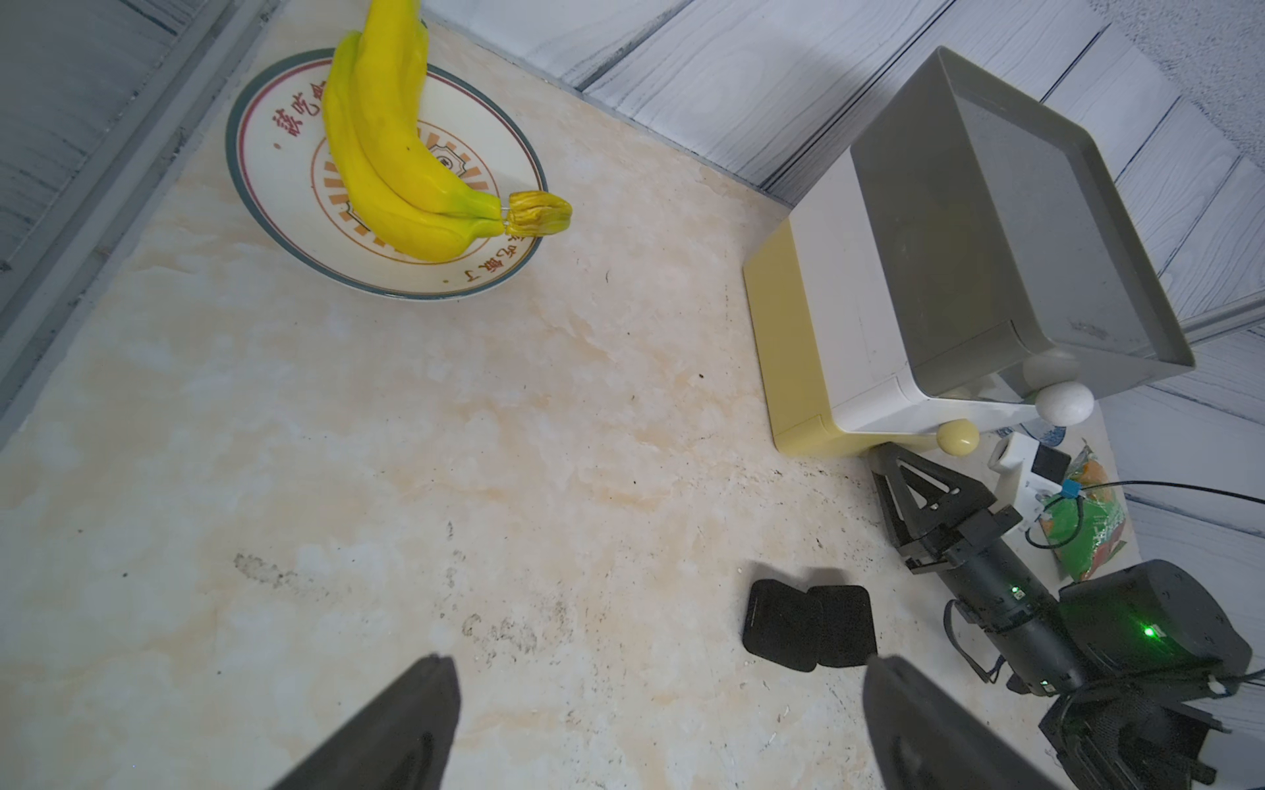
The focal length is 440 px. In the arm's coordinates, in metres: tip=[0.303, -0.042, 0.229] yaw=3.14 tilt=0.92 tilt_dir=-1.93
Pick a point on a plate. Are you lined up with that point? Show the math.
Plate: at (283, 168)
Spot straight below the gripper: (504, 623)
Gap right in the picture: about -0.172 m
Gap up in the picture: about 0.264 m
Picture right, in the arm's axes = (cos(yaw), sin(yaw)) = (cos(3.14), sin(3.14)) = (-1.000, 0.002)
Picture up, in the arm's axes = (-sin(yaw), cos(yaw)) = (-0.002, -1.000)
Move = gap right * picture right + gap up * picture up = -0.172 * (-1.000, 0.002) + 0.264 * (-0.002, -1.000) = (0.171, -0.264) m
New position = tip + move = (0.303, -0.042) + (0.171, -0.264) = (0.474, -0.306) m
Length of the move = sqrt(0.171^2 + (-0.264)^2) = 0.315 m
Lined up (within 0.02 m)? 0.315 >= 0.02, so no
